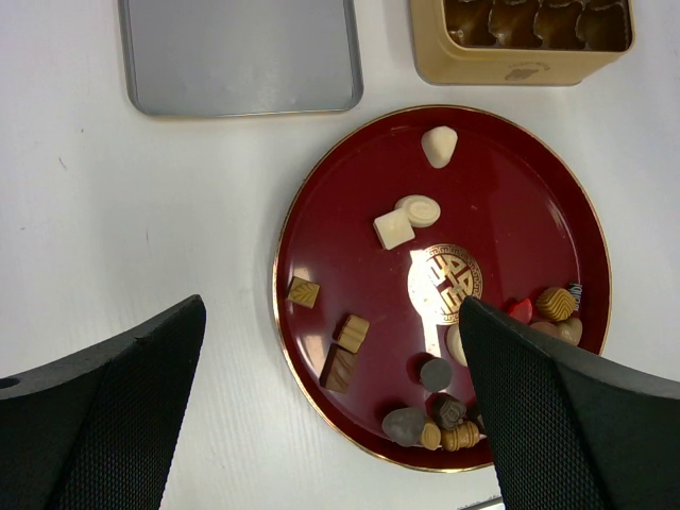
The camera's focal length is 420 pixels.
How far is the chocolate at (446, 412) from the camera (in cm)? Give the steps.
Real span: about 2.5 cm
Opposite edges: (433, 406), (462, 420)
Span in pixels = sqrt((462 - 433)^2 + (420 - 406)^2) = 32 px
Distance = focal length * real span / span in pixels = 420 * 2.5 / 32 = 32.8 cm
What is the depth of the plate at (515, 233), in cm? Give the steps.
Real span: about 29.7 cm
Opposite edges: (313, 405), (557, 157)
Span in pixels = sqrt((557 - 313)^2 + (405 - 157)^2) = 348 px
Distance = focal length * real span / span in pixels = 420 * 29.7 / 348 = 35.8 cm
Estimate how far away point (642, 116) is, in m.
0.42
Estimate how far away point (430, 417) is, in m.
0.35
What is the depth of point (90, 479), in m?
0.08
